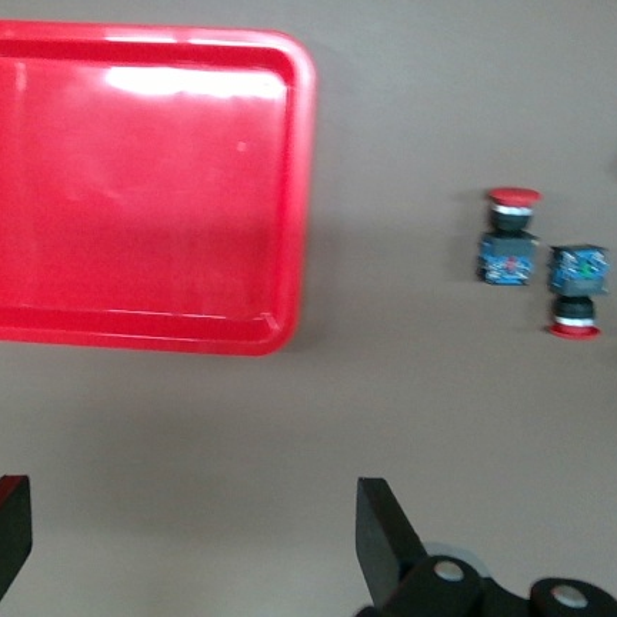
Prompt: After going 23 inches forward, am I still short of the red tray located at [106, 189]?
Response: No.

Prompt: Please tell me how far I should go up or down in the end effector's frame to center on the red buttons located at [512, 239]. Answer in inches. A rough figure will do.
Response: Up 3 inches.

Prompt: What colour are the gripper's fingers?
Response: Black

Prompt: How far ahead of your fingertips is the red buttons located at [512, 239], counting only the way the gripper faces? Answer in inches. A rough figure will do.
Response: 11 inches.

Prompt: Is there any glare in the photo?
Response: Yes, there's a bright reflection near the top of the tray.

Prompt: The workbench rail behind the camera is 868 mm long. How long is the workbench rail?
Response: 868 mm

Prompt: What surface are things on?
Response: A plain grey surface

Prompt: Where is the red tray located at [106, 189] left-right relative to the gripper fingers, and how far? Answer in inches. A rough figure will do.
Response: Left 4 inches.

